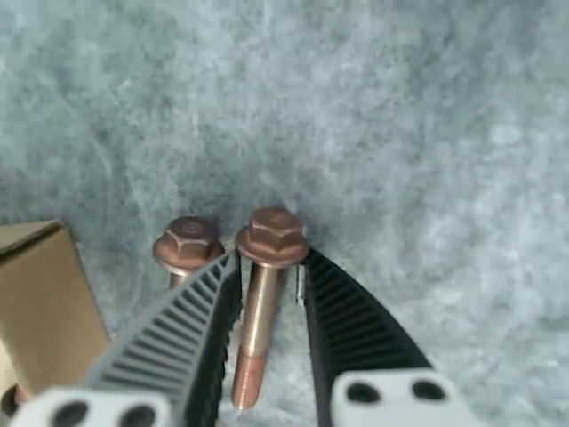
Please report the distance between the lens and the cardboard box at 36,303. around 12.7 centimeters
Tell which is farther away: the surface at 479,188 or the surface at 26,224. the surface at 26,224
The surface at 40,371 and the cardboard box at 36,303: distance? around 2.2 centimeters
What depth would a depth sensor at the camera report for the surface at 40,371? around 12.7 centimeters
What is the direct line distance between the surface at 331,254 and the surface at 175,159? around 5.7 centimeters
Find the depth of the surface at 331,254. around 12.8 centimeters
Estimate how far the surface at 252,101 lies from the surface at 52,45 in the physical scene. around 6.1 centimeters
